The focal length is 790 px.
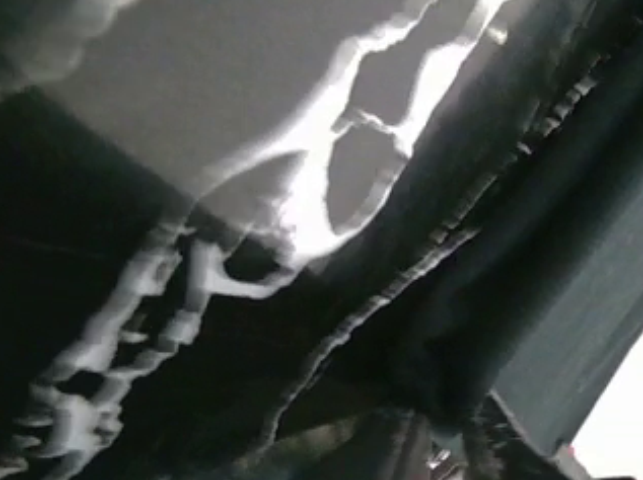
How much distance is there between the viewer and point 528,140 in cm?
12.6

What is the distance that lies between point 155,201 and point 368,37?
2.5 cm

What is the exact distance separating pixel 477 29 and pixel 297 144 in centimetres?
2.9

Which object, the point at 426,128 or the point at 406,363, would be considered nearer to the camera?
the point at 426,128

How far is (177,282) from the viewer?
0.237ft

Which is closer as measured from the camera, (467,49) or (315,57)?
(315,57)

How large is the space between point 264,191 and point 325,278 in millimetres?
23

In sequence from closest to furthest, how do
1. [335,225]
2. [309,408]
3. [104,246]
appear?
[104,246] → [335,225] → [309,408]

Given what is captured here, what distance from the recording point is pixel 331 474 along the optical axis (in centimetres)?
9.6

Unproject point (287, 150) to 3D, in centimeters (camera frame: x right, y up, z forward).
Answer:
(-0.3, 0.8, 7.4)

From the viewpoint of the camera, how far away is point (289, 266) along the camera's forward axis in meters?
0.09

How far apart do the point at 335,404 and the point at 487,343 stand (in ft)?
0.09

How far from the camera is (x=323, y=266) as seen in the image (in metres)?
0.09

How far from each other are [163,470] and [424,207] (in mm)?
47

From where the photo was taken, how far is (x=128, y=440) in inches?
3.14

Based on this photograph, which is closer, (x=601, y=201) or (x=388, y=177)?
(x=388, y=177)

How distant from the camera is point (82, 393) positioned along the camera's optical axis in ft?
0.23

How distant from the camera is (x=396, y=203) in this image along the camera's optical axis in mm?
99

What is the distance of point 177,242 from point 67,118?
0.71 inches

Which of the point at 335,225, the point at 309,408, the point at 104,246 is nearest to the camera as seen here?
the point at 104,246

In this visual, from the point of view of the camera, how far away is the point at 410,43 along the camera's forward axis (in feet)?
0.26

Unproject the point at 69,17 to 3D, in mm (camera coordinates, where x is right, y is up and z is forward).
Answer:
(-14, 13, 49)

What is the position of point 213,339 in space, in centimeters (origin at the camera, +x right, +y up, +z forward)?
(-1.1, -1.0, 8.2)
